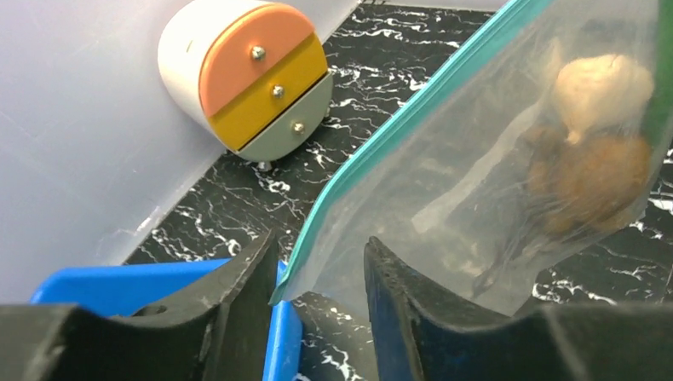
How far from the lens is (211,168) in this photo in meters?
0.727

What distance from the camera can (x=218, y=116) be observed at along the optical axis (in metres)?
0.535

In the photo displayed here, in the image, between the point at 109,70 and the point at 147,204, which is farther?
the point at 147,204

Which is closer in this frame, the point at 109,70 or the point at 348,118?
the point at 109,70

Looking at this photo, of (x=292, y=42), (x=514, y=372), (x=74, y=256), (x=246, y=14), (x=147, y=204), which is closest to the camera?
(x=514, y=372)

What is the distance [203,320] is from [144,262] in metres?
0.659

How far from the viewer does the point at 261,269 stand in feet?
0.362

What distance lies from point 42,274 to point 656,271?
853 mm

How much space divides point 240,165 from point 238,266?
62.5 centimetres

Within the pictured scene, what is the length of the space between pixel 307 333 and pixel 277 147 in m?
0.306

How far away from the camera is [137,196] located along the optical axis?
660 mm

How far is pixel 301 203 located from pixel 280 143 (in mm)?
109

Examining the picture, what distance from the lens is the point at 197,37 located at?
0.520 meters

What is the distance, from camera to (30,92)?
501 mm

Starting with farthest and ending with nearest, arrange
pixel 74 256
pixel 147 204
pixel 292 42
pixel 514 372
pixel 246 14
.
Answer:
1. pixel 147 204
2. pixel 74 256
3. pixel 292 42
4. pixel 246 14
5. pixel 514 372

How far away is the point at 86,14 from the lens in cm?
52.4

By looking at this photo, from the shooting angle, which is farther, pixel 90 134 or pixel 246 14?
pixel 90 134

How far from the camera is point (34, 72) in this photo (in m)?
0.499

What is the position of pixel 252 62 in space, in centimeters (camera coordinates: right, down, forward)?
(-12.0, -18.3, 52.5)

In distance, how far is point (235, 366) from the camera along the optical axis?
3.17 inches

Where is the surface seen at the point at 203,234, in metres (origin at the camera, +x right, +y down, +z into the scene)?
(-0.232, 0.077, 0.630)

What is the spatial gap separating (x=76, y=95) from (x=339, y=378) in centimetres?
55.5

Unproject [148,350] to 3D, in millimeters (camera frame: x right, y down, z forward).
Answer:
(-24, 21, 46)
